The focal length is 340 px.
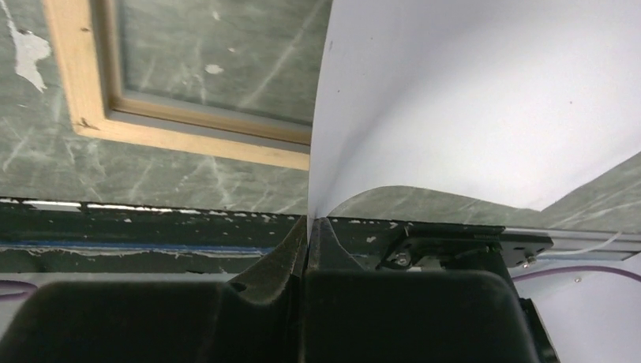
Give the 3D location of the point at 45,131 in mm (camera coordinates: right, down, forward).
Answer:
(-158, -29, 198)

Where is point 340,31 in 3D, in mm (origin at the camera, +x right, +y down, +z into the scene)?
(9, -69, 157)

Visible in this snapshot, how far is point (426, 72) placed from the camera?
18.6cm

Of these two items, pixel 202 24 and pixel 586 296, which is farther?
pixel 586 296

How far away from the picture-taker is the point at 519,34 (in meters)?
0.173

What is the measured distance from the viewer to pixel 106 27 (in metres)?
0.145

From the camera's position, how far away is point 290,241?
109mm

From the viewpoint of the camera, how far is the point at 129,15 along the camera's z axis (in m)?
0.150

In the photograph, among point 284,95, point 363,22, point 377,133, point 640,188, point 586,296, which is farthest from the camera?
point 586,296

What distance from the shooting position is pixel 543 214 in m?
0.349

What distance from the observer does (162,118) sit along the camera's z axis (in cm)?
18.5

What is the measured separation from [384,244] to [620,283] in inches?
15.75

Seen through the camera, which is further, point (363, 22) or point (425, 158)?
point (425, 158)

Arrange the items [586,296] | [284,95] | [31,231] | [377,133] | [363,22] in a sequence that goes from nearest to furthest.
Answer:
[363,22] < [284,95] < [377,133] < [31,231] < [586,296]

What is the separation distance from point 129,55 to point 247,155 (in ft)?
0.250

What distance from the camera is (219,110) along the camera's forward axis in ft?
0.640

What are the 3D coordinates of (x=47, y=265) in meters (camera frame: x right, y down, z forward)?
(-0.248, 0.076, 0.315)

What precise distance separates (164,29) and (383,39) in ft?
0.335

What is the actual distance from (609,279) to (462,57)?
52.6 cm

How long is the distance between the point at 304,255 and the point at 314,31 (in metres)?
0.116

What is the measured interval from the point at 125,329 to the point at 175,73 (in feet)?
0.558

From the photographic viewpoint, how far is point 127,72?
17.2 cm

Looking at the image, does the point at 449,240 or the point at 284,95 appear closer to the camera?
the point at 284,95
